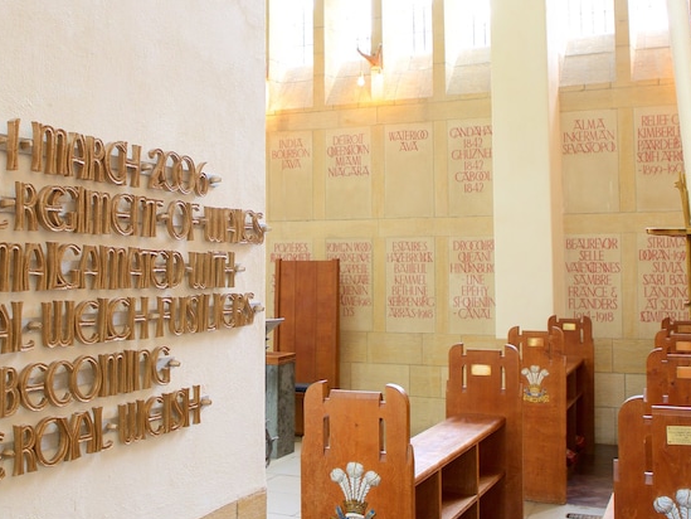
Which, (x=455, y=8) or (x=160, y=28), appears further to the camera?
(x=455, y=8)

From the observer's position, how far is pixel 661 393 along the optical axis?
508cm

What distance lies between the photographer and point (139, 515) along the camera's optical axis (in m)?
2.27

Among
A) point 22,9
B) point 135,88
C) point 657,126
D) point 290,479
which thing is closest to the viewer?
point 22,9

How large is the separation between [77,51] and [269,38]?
9322 mm

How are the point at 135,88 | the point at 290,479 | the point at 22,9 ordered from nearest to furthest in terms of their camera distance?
1. the point at 22,9
2. the point at 135,88
3. the point at 290,479

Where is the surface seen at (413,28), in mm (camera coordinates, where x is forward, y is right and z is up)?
(11059, 874, 3054)

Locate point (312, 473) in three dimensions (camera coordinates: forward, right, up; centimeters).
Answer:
(349, -14, -91)

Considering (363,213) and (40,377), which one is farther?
(363,213)

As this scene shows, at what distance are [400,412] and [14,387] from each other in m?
1.84

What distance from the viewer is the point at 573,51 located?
1004 centimetres

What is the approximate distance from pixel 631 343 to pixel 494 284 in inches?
62.5

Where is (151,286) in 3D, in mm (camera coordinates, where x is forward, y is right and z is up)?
(2299, -556, -77)

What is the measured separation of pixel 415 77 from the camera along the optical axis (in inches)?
415

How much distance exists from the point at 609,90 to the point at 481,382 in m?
5.59

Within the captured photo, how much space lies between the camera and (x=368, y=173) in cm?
1033

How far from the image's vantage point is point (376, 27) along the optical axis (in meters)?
10.5

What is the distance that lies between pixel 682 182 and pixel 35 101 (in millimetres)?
1435

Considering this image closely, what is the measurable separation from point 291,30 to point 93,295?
9.93 metres

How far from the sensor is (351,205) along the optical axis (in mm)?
10382

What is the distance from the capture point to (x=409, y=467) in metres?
3.34

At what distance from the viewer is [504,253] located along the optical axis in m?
8.54

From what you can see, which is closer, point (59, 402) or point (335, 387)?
point (59, 402)
